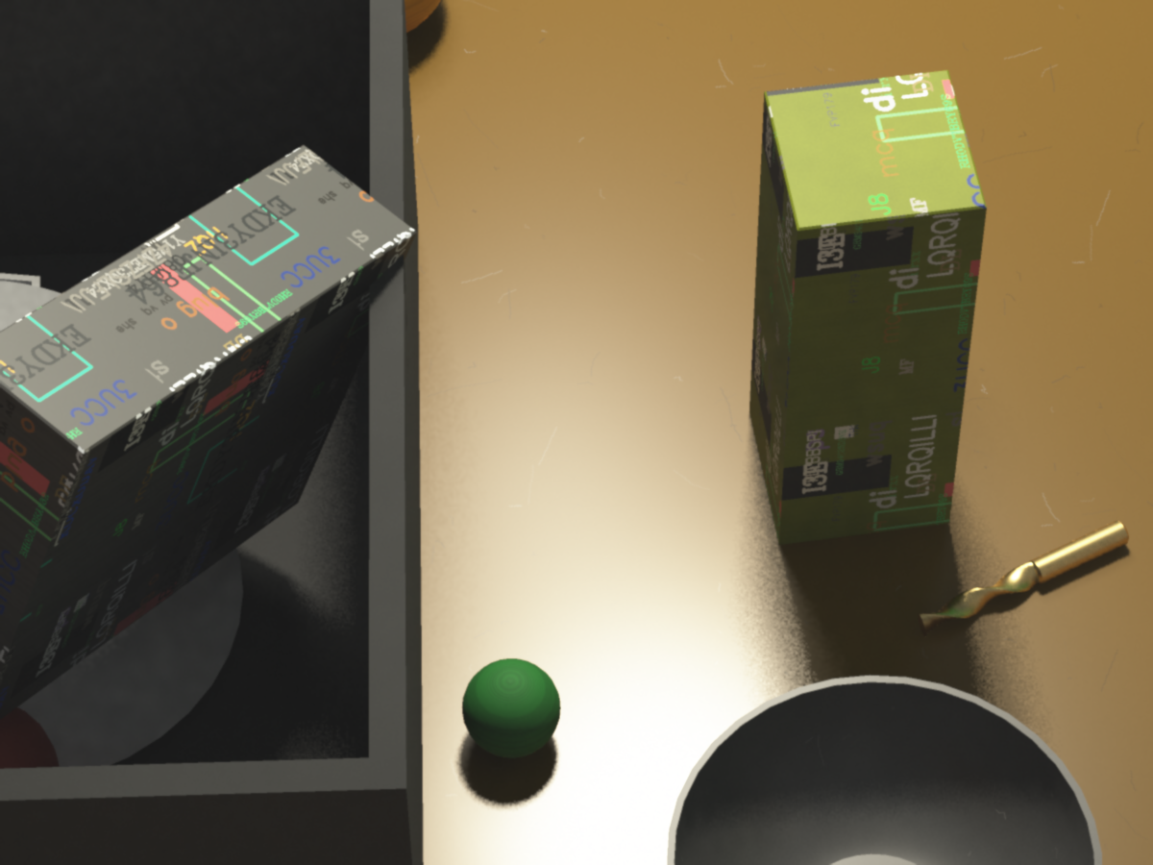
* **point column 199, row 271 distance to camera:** 1.45 metres.
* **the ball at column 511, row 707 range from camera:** 1.55 metres.
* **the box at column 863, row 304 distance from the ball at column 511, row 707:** 0.21 metres.
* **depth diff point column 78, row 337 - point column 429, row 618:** -0.22 metres.
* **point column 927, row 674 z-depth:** 1.60 metres.
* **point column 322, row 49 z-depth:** 1.64 metres.
